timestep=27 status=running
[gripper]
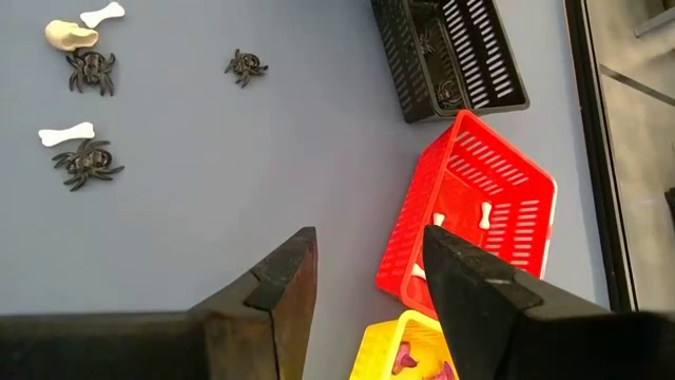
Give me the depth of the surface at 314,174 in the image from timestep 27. Approximately 259 mm
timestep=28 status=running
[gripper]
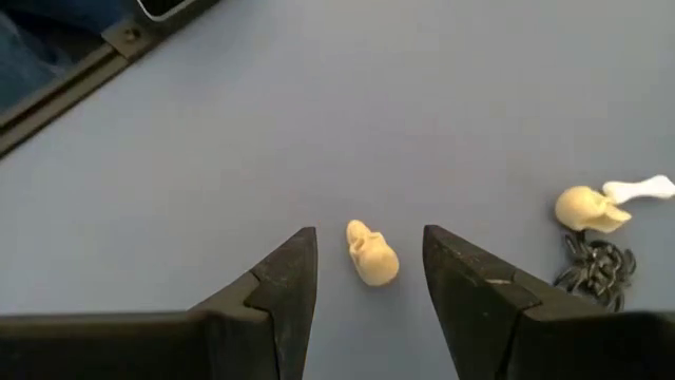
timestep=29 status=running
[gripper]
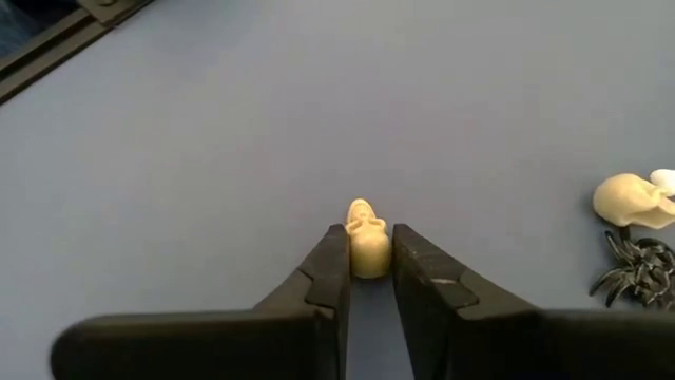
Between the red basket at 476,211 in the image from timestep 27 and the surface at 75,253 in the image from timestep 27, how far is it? Approximately 301 mm
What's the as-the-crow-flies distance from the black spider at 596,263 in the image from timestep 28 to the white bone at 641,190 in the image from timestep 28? Approximately 39 mm
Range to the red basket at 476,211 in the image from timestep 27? Approximately 315 mm
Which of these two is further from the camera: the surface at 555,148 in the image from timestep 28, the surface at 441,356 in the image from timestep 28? The surface at 555,148 in the image from timestep 28
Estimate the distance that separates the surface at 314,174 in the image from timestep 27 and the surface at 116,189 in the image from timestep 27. Approximately 128 mm
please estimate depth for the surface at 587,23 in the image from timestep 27 Approximately 461 mm
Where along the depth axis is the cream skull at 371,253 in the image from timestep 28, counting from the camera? Approximately 118 mm
